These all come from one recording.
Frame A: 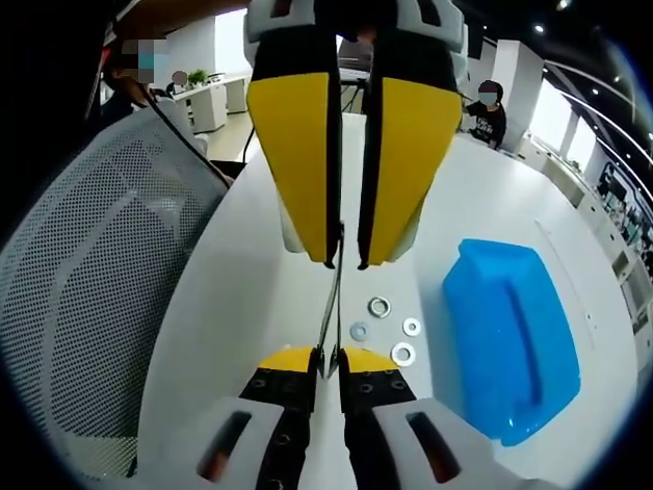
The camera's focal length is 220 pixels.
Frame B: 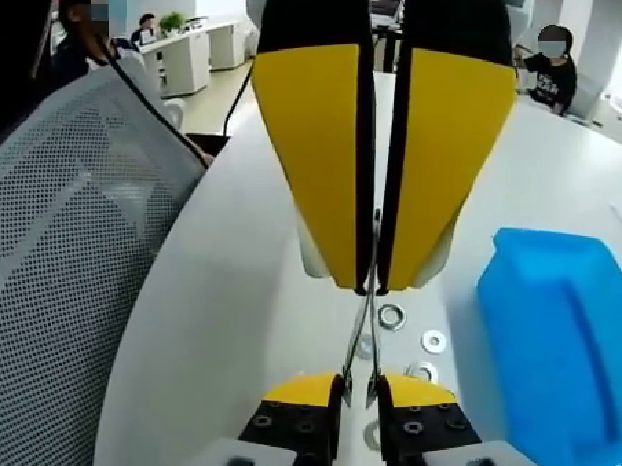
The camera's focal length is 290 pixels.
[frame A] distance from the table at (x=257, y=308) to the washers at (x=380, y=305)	100 millimetres
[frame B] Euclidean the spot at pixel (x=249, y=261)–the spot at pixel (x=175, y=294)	62 millimetres
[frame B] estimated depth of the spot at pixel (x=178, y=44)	2494 millimetres
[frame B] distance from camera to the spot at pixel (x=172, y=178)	267 millimetres
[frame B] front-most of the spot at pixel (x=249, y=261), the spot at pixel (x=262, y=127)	the spot at pixel (x=249, y=261)
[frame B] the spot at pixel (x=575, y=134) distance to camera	474 millimetres
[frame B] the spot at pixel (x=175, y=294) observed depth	192 millimetres
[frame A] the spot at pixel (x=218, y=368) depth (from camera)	127 millimetres
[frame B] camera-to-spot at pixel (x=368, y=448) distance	119 millimetres
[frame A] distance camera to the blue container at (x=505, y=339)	144 millimetres
